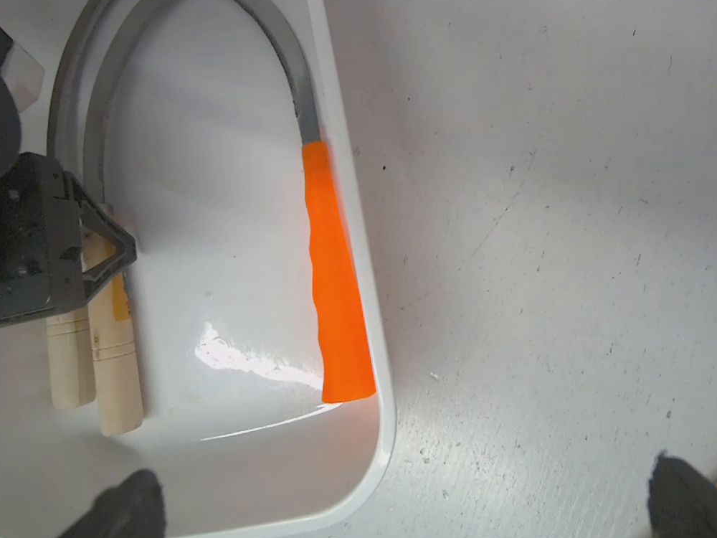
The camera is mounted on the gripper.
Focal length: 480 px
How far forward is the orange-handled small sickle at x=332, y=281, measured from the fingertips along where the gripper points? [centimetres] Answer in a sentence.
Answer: The remaining forward travel before the fingers are even with the orange-handled small sickle at x=332, y=281 is 17.3 cm.
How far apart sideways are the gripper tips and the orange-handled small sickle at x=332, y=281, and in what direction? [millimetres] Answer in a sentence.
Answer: The lateral move that lines the hand up with the orange-handled small sickle at x=332, y=281 is 21 mm to the left.
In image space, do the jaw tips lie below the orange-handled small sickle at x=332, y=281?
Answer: Yes.
